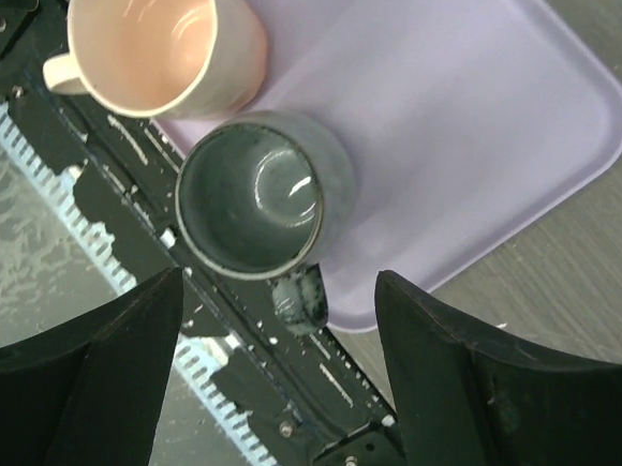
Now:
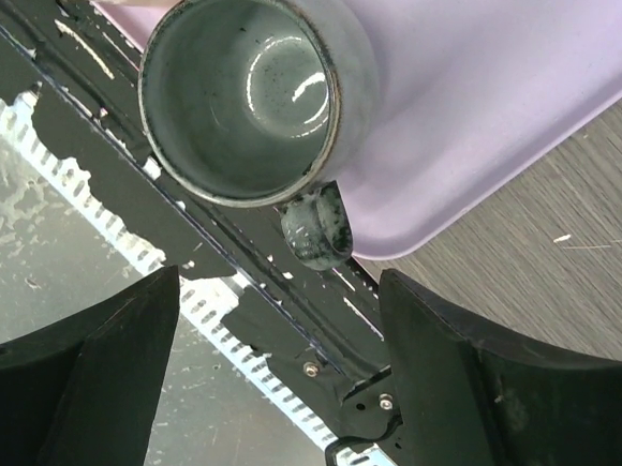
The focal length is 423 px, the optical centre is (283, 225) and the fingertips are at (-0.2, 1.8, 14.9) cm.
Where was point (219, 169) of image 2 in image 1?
[227, 246]
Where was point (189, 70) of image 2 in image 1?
[213, 168]
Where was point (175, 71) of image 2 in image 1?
[204, 173]
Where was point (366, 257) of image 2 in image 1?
[341, 329]
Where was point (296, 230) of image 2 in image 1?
[283, 300]
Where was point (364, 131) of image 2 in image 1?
[340, 229]
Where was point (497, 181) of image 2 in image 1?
[446, 275]
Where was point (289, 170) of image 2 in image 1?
[282, 252]
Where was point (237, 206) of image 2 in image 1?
[239, 278]
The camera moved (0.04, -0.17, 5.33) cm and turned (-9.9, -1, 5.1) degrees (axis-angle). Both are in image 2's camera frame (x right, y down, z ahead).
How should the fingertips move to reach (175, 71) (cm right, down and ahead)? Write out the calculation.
In image 1: (204, 173)
Lens distortion: small
With the camera's turn undone = (204, 173) rotated by (9.9, 1, -5.1) degrees = (201, 104)
Shift in y = 104 - 71 = 33 px
Pixels from centre = 104 - 225 = -121 px
Depth = (focal length * move down - pixels from centre * move ahead) / shift = (423 * (-0.17) - (-121) * 5.33) / 33 = (-71.91 - (-644.93)) / 33 = 573.02 / 33 = 17.4 cm
Right of the camera = (x - centre x) * depth / focal length = (175 - 283) * 17.4 / 423 = -4.4 cm
Down from the camera = (y - centre y) * depth / focal length = (71 - 225) * 17.4 / 423 = -6.3 cm
Offset = (right, down, depth) - fingertips = (-4.4, -6.3, 17.4) - (-0.2, 1.8, 14.9) = (-4.2, -8.1, 2.5) cm
Is that point where the fingertips would close? no
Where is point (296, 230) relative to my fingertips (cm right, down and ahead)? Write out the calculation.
In image 1: (283, 300)
Lens distortion: small
With the camera's turn undone = (283, 300) rotated by (9.9, 1, -5.1) degrees = (294, 226)
Shift in y = 226 - 230 = -4 px, too small to triangulate
Depth by eye ~ 17.4 cm
Right of the camera = (x - centre x) * depth / focal length = (296 - 283) * 17.4 / 423 = 0.5 cm
Down from the camera = (y - centre y) * depth / focal length = (230 - 225) * 17.4 / 423 = 0.2 cm
Offset = (right, down, depth) - fingertips = (0.5, 0.2, 17.4) - (-0.2, 1.8, 14.9) = (0.7, -1.6, 2.5) cm
Is that point where the fingertips would close? no
